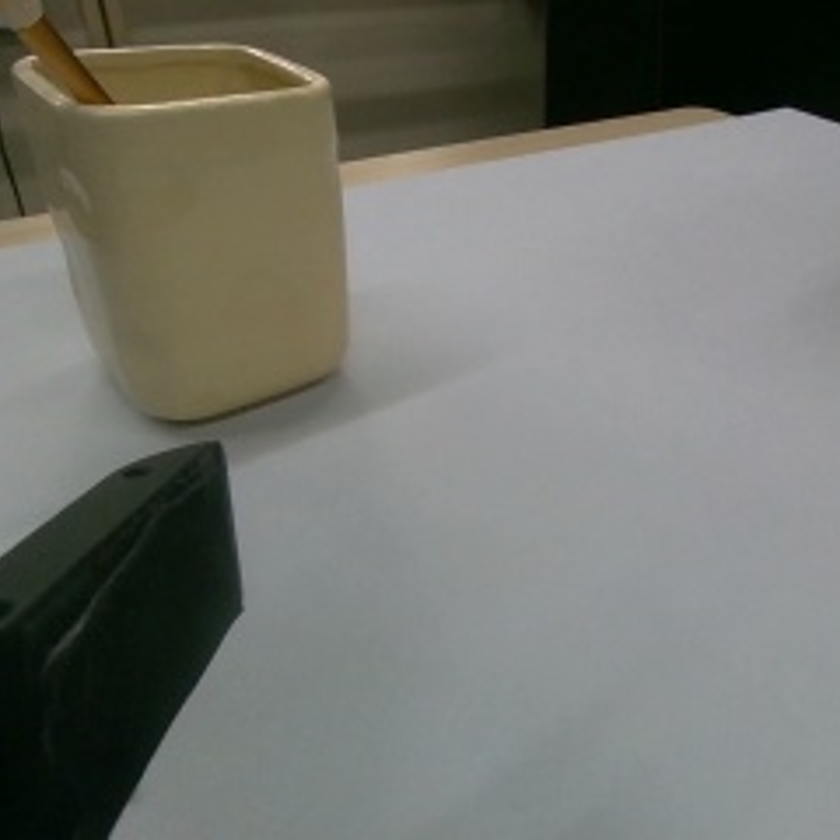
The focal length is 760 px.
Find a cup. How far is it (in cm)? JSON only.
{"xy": [187, 173], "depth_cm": 22.1}
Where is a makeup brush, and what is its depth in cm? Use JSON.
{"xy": [82, 82], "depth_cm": 20.6}
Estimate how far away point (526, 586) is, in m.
0.223
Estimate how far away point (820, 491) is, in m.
0.264
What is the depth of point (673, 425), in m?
0.291
